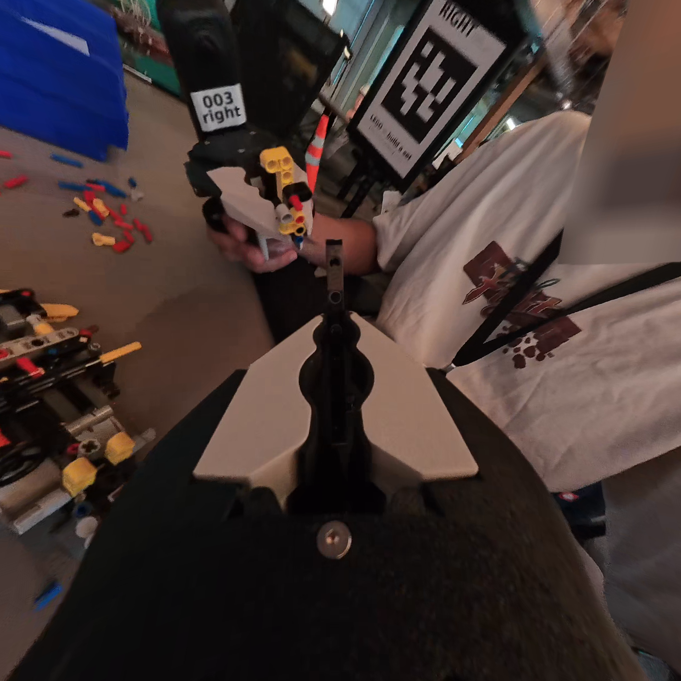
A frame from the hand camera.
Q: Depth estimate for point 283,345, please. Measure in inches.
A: 4.2 inches
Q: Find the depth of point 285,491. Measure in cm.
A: 7.1 centimeters
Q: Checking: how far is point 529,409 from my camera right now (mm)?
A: 305 millimeters
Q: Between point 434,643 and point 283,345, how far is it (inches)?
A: 3.4 inches
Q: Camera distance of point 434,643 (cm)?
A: 3.9 centimeters
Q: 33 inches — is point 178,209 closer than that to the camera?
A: yes
